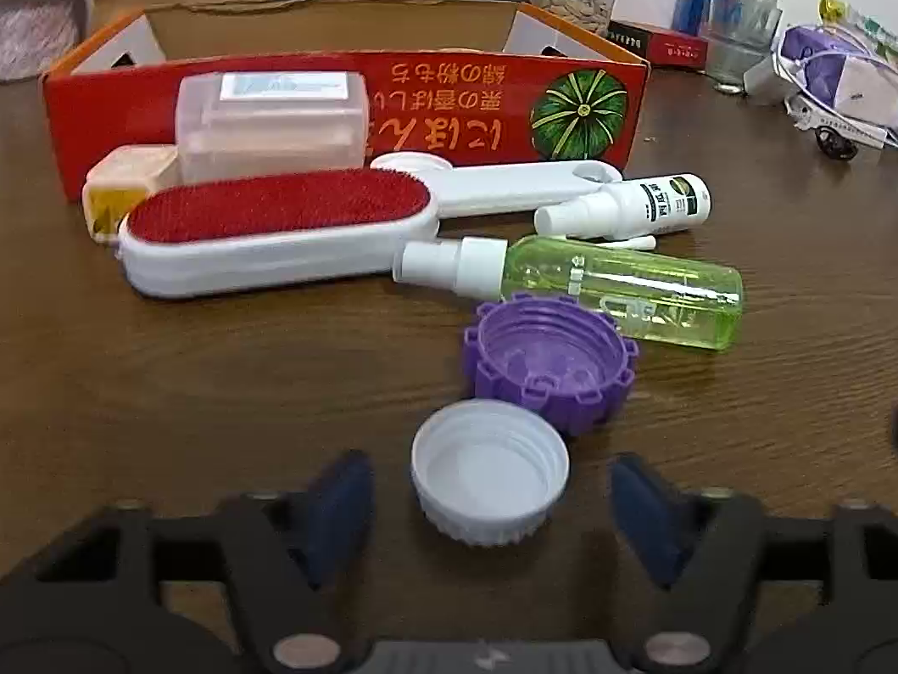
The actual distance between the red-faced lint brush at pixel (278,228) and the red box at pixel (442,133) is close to 13.0 cm.
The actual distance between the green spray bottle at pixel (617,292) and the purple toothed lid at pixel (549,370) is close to 4.4 cm.
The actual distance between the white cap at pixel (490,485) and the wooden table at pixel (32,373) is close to 16.7 cm.
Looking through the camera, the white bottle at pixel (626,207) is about 28.5 cm away.
